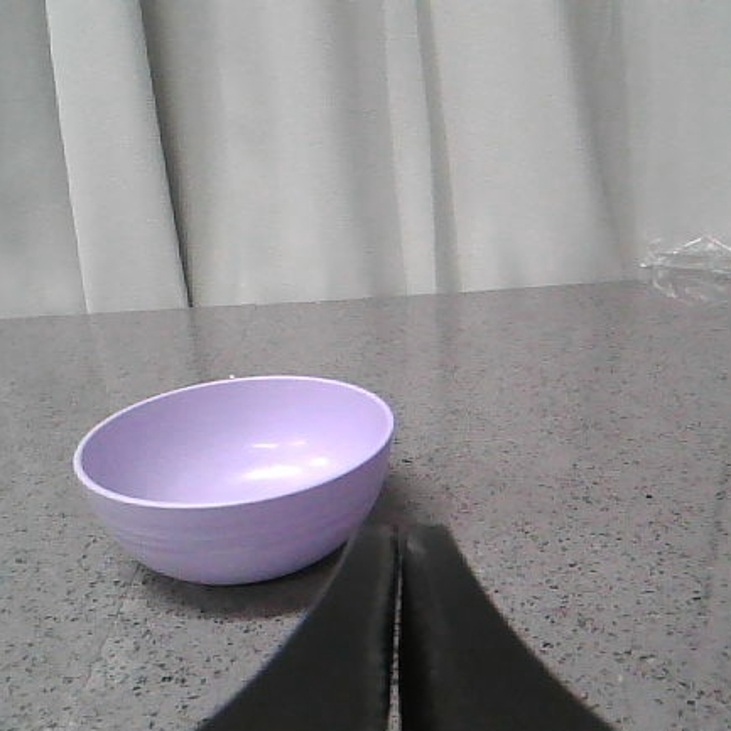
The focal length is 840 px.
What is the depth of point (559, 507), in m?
0.400
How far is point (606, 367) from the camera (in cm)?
57.9
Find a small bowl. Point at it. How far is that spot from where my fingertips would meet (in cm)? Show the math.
Where the fingertips would meet: at (401, 589), depth ≈ 12.0 cm
Small bowl: at (228, 481), depth ≈ 40.3 cm
Forward = object depth − fingertip depth = 40.3 − 12.0 = 28.3 cm
Right of the fingertips ≈ -8.2 cm
Down from the fingertips ≈ 1.9 cm
Straight-line distance = √(forward² + right² + down²) = √(28.3² + (-8.2)² + 1.9²) = 29.5 cm
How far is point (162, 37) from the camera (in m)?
0.735
